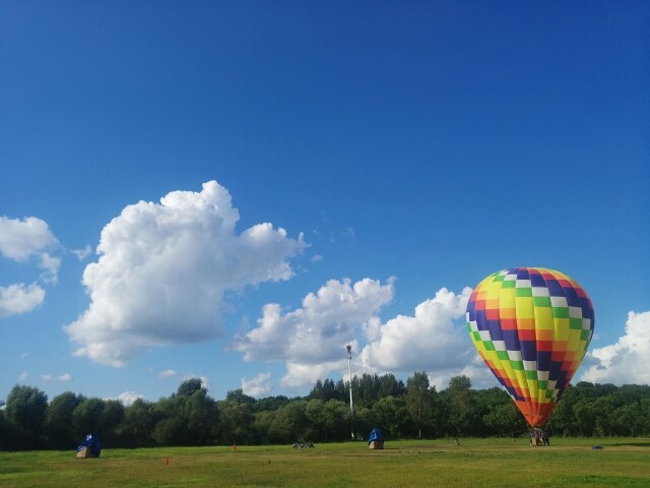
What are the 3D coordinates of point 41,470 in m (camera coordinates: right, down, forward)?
(-18.64, 14.84, 38.84)

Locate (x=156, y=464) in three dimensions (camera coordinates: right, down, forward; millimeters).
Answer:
(-12377, 16191, 43562)

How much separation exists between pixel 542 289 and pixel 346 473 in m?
30.2

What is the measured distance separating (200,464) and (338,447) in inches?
1216

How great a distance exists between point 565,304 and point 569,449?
13.7 m

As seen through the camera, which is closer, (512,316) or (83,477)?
(83,477)

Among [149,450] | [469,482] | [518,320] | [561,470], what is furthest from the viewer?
[149,450]

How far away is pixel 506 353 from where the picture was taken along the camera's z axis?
182 ft

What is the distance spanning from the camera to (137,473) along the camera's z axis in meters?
35.3

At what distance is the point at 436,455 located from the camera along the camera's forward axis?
48.7 m

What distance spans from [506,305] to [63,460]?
136 feet

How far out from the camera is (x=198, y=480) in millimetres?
30438

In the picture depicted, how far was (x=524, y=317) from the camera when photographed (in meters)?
54.1

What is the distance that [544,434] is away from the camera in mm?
62781

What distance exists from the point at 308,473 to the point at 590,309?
35606 millimetres

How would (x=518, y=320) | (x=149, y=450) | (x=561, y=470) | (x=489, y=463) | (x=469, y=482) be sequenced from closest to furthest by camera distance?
(x=469, y=482)
(x=561, y=470)
(x=489, y=463)
(x=518, y=320)
(x=149, y=450)

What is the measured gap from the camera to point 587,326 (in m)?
55.7

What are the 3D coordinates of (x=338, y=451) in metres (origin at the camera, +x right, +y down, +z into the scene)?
(1.36, 20.59, 58.66)

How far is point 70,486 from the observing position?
28375mm

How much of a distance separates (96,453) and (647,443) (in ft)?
203

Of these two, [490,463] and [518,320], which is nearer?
[490,463]

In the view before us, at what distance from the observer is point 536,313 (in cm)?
5391
